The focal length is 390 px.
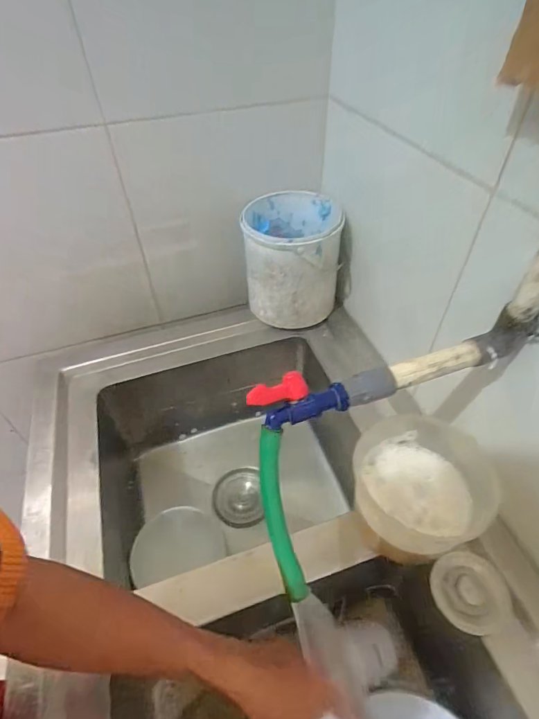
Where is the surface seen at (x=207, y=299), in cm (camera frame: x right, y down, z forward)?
(-15.0, -14.5, 95.2)

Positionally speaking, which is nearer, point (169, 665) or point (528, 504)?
point (169, 665)

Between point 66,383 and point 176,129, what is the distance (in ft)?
1.666

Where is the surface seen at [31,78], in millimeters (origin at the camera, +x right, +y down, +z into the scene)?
(-343, -405, 567)

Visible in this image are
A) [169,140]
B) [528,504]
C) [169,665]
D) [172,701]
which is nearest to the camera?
[169,665]

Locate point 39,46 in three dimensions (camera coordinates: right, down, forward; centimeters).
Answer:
(-30.1, -41.0, 51.6)

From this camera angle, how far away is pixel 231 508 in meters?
0.777

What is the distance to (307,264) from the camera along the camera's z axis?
0.675 meters

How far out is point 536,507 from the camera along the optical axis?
0.431 m

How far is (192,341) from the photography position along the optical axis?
0.769 metres

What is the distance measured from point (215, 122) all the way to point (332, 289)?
0.365 meters

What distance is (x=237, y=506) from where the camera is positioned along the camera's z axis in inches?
30.61

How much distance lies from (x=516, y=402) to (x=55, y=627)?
1.631ft

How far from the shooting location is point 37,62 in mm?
541

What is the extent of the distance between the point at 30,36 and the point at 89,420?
548 millimetres

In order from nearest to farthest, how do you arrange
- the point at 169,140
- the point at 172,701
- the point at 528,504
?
the point at 528,504 → the point at 172,701 → the point at 169,140

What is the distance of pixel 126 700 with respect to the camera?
0.540m

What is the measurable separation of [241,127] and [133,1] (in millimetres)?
303

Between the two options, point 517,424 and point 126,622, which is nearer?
point 126,622

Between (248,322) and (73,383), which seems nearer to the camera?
(73,383)

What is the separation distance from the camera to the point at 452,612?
44.7 cm

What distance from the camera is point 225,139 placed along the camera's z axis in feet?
2.477

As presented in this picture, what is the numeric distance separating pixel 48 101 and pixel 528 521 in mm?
857
